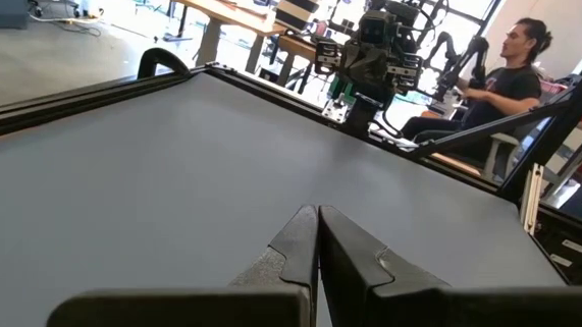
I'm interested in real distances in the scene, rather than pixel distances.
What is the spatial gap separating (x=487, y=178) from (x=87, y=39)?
304.5cm

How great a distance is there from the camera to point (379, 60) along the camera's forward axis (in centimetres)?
55.2

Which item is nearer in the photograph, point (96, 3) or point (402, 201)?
point (402, 201)

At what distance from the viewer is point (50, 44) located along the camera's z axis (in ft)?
7.632

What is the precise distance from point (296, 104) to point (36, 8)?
305.1cm

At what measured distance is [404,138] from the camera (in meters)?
0.764

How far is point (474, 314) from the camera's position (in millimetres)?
36

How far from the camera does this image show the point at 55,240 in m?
0.250

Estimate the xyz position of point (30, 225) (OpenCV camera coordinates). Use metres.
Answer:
(-0.205, 0.049, 0.253)

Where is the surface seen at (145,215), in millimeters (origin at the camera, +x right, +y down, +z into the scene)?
(-137, 49, 308)

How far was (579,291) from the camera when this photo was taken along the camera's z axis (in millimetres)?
35

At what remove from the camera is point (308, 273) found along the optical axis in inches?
2.49

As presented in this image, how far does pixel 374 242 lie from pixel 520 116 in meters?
0.718

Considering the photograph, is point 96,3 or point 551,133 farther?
point 96,3

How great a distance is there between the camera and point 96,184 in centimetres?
31.8

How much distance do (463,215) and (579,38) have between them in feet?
11.168

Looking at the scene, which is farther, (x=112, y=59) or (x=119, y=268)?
(x=112, y=59)
